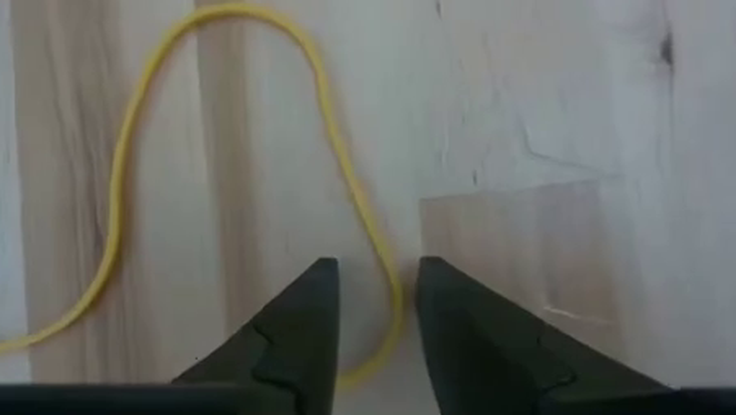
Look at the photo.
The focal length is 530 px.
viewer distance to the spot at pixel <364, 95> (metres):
0.104
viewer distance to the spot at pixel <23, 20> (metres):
0.103
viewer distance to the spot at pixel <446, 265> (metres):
0.102
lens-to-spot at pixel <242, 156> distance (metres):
0.103
